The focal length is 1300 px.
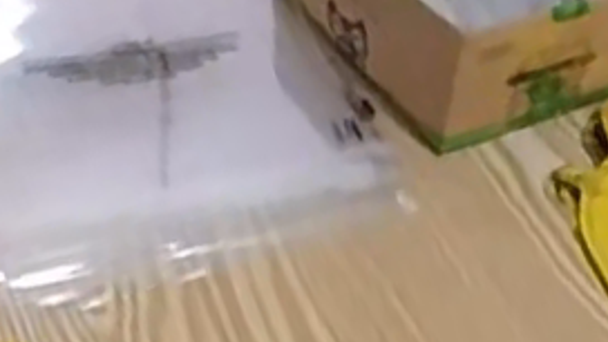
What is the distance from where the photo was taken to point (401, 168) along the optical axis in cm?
62.8

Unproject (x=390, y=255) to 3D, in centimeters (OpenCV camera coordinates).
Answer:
(3.8, 3.8, 58.1)

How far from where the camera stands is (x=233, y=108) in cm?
65.4

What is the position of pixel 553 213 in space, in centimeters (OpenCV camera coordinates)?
(11.5, 2.0, 60.6)

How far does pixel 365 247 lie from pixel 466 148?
0.285ft

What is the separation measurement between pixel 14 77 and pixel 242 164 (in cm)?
13.3

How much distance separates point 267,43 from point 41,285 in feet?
0.694

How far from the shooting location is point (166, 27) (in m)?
0.697

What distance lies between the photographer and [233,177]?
2.018ft

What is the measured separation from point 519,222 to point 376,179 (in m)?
0.070

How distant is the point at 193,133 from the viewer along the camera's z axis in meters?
0.636

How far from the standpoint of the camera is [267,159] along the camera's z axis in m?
0.626

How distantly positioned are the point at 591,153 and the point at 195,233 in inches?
7.89

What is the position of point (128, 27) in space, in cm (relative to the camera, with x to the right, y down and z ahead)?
(-9.4, -7.7, 69.1)

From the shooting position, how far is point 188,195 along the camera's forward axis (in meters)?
0.604

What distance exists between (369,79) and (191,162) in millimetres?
112

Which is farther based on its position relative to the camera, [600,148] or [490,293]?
[600,148]

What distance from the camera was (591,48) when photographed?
25.03 inches

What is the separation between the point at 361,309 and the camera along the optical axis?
555mm

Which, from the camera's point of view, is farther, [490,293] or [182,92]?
[182,92]
